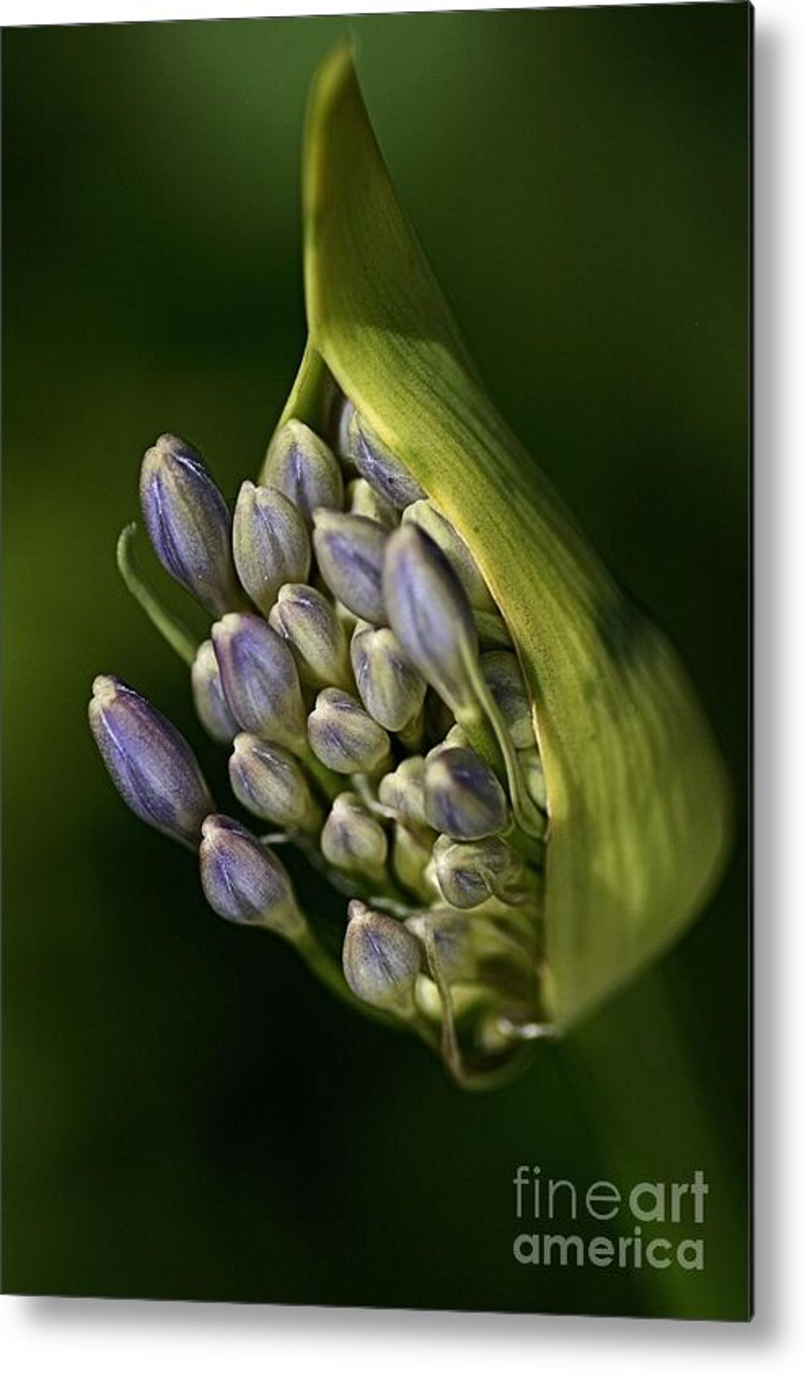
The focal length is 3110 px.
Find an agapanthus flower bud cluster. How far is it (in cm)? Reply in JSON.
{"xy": [349, 731], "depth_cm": 22.1}
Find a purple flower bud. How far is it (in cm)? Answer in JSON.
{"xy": [431, 613], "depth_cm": 21.8}
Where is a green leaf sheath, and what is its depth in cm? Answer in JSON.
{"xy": [528, 568], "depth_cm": 22.2}
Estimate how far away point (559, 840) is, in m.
0.221
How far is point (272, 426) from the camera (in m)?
0.231
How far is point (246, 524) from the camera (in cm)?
22.6
